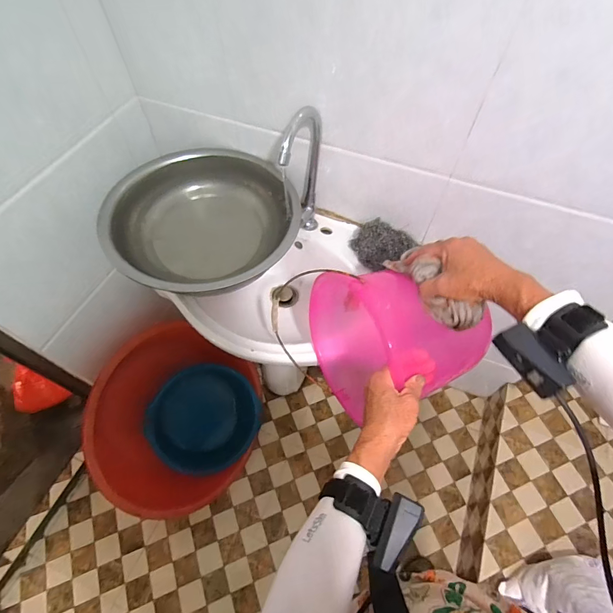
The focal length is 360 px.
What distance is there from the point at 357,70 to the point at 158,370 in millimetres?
970

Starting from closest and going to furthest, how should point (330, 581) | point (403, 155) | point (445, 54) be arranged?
point (330, 581)
point (445, 54)
point (403, 155)

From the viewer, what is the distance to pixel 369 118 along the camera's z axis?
2.079ft

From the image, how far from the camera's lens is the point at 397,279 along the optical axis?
54.7 centimetres

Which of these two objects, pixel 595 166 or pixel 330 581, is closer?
pixel 330 581

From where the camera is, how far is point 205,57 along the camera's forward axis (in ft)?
2.19

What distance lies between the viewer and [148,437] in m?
1.05

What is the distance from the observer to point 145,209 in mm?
747

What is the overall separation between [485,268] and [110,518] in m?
1.33

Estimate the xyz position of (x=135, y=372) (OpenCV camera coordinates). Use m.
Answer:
(-0.508, 0.195, 1.076)

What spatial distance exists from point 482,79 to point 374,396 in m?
0.47

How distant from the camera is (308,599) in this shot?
0.980 feet

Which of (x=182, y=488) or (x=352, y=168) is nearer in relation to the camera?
(x=352, y=168)

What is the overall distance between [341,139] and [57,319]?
0.72 m

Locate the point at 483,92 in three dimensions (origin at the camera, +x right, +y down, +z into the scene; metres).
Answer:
(0.260, -0.315, 0.533)

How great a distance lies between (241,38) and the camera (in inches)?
24.09

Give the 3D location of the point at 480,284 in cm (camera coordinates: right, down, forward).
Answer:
(19.4, -2.4, 40.3)

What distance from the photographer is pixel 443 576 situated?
1.217 ft

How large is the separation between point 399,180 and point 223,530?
112.3 cm

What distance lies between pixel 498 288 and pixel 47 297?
33.38 inches

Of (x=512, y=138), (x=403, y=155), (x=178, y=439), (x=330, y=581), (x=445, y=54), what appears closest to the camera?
(x=330, y=581)

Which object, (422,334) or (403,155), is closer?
(422,334)

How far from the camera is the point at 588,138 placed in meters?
0.53
